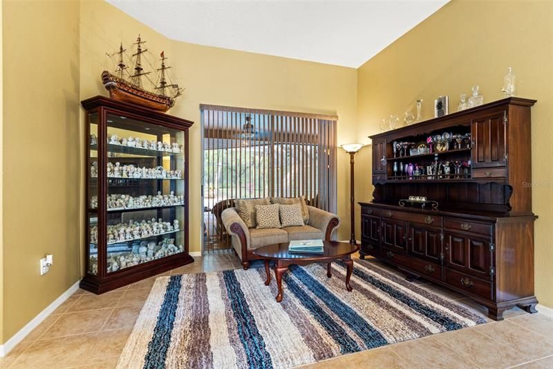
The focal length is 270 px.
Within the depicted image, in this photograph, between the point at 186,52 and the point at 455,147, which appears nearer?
the point at 455,147

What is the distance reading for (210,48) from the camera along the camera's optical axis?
4445 millimetres

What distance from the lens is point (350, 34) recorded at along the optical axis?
4.06 meters

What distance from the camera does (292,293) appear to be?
284 cm

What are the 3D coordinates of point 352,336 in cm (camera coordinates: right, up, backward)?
(57, -114, -204)

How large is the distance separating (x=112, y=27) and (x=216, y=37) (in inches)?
54.4

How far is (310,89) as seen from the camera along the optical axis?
198 inches

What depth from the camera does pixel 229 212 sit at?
4016mm

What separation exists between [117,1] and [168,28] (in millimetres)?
697

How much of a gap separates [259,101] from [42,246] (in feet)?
11.6

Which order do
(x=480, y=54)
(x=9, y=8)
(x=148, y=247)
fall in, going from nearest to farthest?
(x=9, y=8)
(x=480, y=54)
(x=148, y=247)

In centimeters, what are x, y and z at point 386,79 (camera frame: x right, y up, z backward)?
(181, 172, -446)

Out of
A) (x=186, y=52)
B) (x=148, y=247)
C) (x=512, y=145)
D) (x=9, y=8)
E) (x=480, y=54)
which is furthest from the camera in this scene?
(x=186, y=52)

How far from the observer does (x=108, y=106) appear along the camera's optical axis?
117 inches

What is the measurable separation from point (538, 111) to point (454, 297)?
1916 millimetres

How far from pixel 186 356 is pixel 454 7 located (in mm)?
4504

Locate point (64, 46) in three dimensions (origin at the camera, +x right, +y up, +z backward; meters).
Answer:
(-2.17, 1.41, -2.79)

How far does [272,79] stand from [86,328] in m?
4.23

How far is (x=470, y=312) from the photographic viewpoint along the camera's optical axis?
7.95 ft

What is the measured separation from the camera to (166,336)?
205cm

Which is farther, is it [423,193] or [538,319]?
[423,193]

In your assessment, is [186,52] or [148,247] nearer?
[148,247]

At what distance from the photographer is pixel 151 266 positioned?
11.2 feet
